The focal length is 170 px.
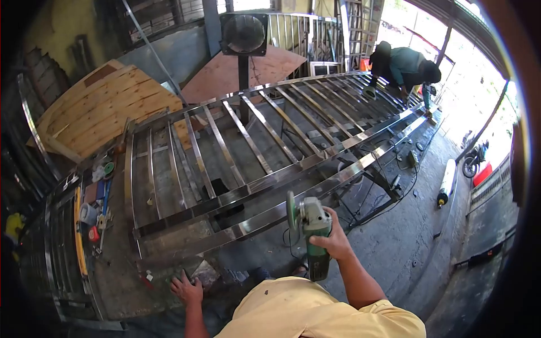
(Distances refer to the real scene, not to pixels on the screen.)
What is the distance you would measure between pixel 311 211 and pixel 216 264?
435 mm

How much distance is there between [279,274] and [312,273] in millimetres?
811

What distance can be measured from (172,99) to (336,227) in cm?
178.8

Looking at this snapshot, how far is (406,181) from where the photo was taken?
0.811 m

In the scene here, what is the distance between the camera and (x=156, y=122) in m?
0.998

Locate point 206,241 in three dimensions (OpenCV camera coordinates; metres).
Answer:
(-0.183, 0.268, 0.525)

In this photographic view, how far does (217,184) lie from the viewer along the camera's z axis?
4.104ft

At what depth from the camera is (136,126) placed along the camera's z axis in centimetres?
92.7

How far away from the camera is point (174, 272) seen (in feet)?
1.650

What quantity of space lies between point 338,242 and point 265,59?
206.2 centimetres

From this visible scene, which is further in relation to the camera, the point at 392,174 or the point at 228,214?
the point at 228,214

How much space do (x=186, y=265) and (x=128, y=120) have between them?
3.235ft

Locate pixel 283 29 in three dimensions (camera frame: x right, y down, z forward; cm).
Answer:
(27.2, -158.0, 160.0)

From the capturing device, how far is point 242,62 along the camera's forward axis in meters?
1.310

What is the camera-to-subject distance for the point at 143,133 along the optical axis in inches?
35.84

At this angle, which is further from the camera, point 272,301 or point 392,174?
point 392,174

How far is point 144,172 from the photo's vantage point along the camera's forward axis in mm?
763

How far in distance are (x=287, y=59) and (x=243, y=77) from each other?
870 mm

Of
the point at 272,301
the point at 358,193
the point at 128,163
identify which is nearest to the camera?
the point at 272,301

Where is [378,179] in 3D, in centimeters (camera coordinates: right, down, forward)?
(71.1, 10.5, 86.4)

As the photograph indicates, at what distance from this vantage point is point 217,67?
1602 millimetres

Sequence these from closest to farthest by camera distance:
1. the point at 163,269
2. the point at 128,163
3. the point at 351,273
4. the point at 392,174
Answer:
the point at 351,273, the point at 163,269, the point at 128,163, the point at 392,174

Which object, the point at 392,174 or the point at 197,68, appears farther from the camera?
the point at 197,68
